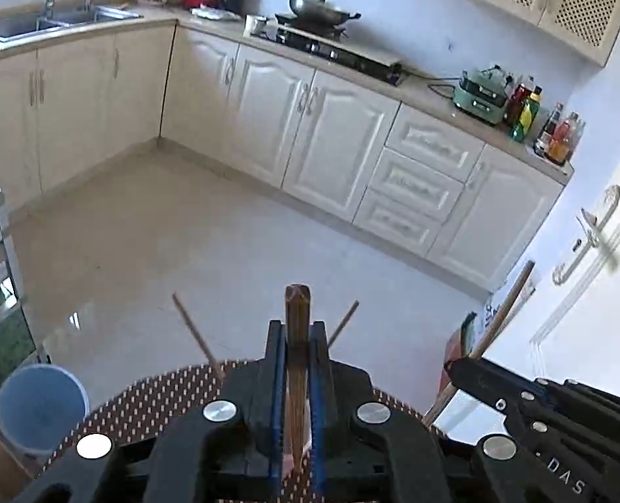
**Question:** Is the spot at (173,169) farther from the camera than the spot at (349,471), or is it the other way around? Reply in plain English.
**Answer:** The spot at (173,169) is the more distant one.

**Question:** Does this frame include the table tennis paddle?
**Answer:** No

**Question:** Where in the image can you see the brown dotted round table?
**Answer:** (136,409)

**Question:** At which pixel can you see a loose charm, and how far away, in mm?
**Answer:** I don't see a loose charm.

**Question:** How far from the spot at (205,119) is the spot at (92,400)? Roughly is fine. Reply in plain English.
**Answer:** roughly 1515 mm

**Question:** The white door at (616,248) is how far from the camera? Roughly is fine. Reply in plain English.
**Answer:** It's roughly 591 mm from the lens.

